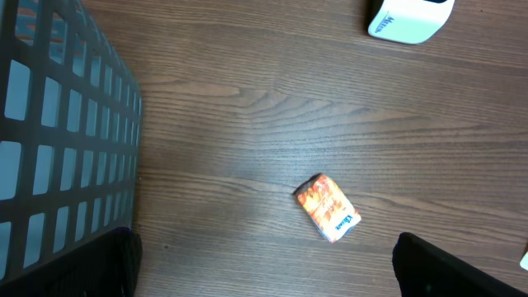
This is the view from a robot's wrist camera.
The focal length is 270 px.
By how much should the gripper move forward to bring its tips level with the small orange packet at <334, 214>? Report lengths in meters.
approx. 0.197 meters
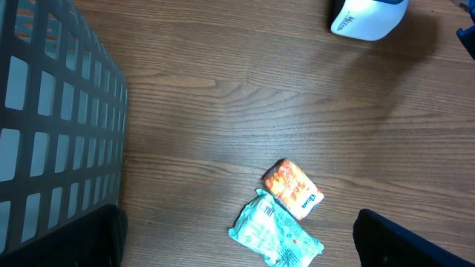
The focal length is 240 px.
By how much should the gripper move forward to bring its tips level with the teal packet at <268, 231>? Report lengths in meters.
approx. 0.172 meters
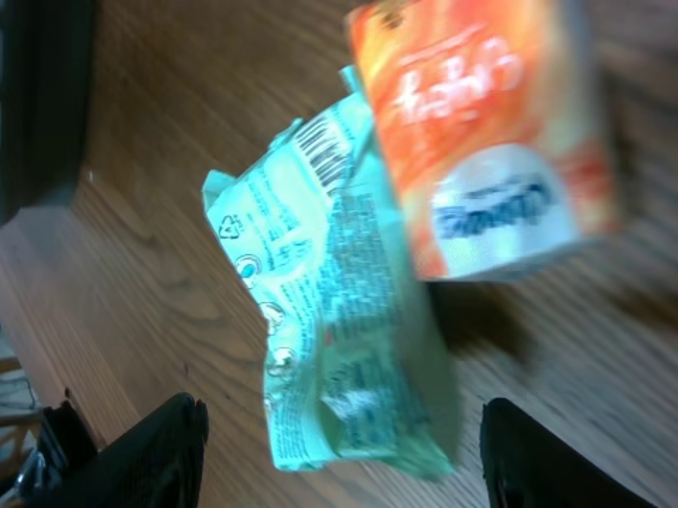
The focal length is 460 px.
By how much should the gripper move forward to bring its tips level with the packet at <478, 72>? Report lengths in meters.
approx. 0.037 meters
